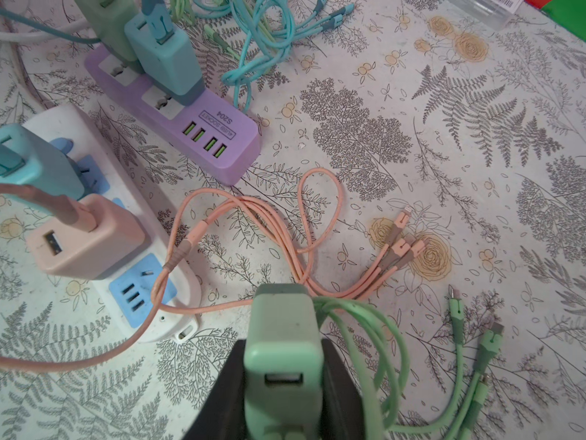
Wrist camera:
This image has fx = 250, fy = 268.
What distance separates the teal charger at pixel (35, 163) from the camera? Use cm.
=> Close to 13.3 cm.
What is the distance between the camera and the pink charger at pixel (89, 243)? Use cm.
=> I'd estimate 12.5 cm.
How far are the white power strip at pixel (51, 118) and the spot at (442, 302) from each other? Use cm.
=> It comes to 34.4 cm.
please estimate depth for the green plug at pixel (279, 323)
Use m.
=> 0.087 m or so.
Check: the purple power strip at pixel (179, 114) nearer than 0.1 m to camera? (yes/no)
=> no
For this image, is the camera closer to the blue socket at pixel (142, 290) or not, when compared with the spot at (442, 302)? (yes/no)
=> yes
